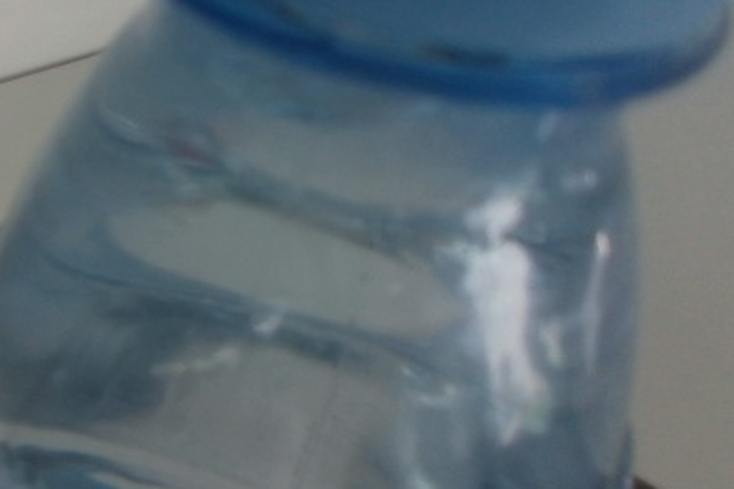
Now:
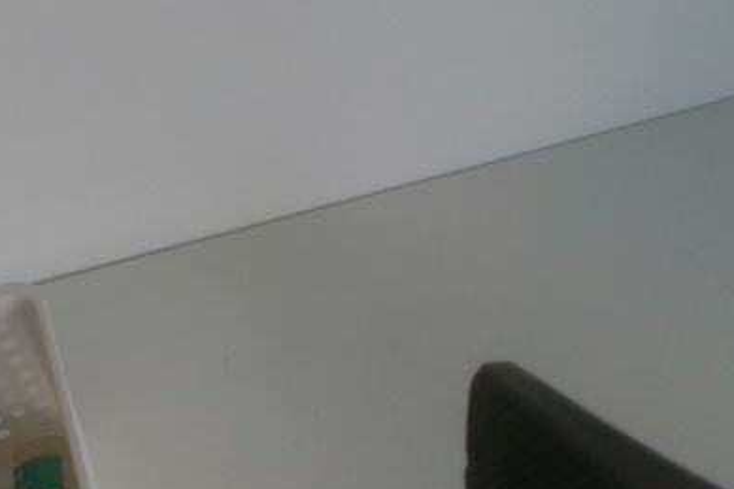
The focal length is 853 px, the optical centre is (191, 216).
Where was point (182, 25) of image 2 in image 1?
out of view
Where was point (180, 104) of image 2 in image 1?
out of view
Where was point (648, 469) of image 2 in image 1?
on the gripper
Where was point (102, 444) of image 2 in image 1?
hidden
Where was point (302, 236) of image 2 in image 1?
hidden
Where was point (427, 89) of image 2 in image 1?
out of view
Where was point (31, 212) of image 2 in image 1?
out of view
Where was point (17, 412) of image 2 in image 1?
out of view
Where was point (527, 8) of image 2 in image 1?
out of view
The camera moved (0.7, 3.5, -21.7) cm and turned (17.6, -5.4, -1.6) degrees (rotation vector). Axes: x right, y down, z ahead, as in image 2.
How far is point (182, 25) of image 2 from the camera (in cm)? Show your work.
Match in image 1: out of view, so can't triangulate
Estimated depth ≈ 54.7 cm
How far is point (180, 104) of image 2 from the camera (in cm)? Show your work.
Match in image 1: out of view, so can't triangulate
Estimated depth ≈ 59.1 cm
